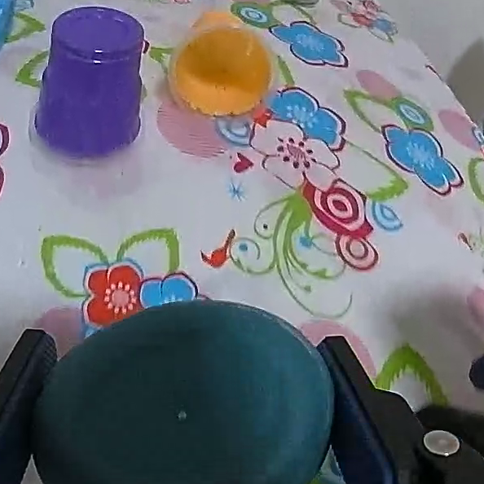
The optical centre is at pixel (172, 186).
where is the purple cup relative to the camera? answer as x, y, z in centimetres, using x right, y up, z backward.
[-4.9, 6.6, -27.4]
